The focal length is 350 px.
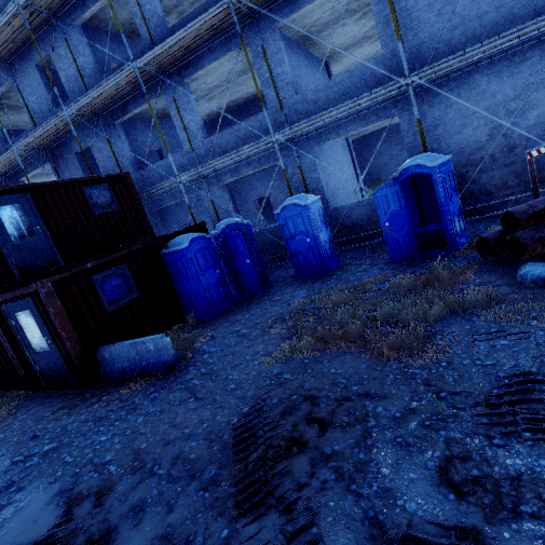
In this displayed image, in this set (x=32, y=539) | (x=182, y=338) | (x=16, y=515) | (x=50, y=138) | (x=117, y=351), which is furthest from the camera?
(x=50, y=138)

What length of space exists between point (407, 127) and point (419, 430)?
9.65m

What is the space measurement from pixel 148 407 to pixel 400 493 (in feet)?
14.7

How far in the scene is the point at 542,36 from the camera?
8.69 metres

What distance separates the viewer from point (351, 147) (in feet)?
61.9

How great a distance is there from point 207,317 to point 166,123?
1314 cm

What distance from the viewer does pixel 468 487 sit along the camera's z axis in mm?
2896

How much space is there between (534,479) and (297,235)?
808 cm

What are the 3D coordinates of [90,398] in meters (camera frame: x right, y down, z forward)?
(-3.82, 2.64, 7.31)

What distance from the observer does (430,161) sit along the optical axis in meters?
7.93

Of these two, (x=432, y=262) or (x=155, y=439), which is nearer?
(x=155, y=439)

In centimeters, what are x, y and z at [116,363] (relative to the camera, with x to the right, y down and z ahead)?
(-348, 201, 775)

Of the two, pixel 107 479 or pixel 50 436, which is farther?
pixel 50 436

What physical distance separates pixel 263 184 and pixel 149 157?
7734 millimetres

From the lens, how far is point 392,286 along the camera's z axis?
24.0 feet

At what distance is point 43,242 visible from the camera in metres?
9.85

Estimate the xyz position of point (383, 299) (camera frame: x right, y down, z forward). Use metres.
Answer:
(2.28, 0.55, 7.07)

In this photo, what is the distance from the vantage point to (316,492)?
3320 millimetres

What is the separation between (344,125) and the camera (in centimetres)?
1128

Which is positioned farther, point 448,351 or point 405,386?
point 448,351

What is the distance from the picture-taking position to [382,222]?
844 cm

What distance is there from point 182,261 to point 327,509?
755 centimetres

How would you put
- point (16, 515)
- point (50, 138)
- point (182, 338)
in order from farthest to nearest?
point (50, 138), point (182, 338), point (16, 515)
